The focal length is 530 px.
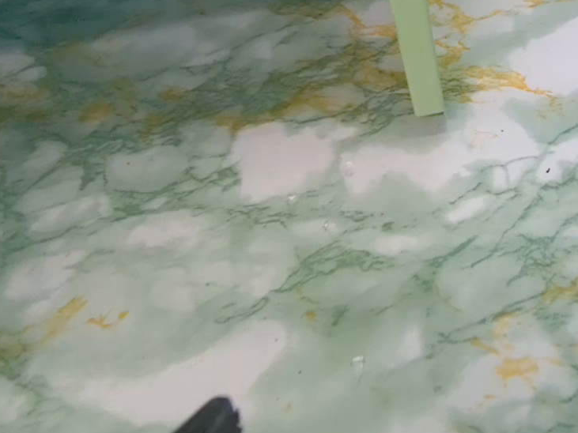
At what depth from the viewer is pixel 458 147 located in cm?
21.9

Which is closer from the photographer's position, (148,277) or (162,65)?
(148,277)

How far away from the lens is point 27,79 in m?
0.332

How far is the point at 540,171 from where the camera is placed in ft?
0.653

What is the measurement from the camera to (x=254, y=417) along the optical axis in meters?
0.192

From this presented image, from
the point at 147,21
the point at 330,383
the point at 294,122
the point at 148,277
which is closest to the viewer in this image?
the point at 330,383

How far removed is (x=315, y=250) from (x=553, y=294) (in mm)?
91

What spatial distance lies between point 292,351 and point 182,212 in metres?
0.080

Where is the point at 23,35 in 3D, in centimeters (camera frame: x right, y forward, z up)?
(-14.0, 35.7, 9.9)

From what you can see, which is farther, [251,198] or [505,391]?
[251,198]

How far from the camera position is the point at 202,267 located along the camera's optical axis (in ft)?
0.755

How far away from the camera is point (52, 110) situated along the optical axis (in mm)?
311

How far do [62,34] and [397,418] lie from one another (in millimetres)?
280

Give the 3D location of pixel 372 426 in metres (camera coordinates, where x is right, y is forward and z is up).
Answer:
(0.027, 0.176, -0.060)

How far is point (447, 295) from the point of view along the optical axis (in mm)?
188

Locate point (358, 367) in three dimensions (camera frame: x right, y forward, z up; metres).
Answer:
(0.024, 0.188, -0.046)

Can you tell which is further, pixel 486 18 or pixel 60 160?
pixel 60 160

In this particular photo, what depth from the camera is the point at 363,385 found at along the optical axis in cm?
18.4

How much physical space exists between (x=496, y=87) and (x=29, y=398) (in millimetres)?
201

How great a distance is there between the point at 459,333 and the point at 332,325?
44 mm

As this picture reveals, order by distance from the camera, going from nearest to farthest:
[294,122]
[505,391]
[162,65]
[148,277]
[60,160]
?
[505,391], [148,277], [294,122], [60,160], [162,65]

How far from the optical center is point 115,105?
300 millimetres

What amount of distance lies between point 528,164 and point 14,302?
19.9cm
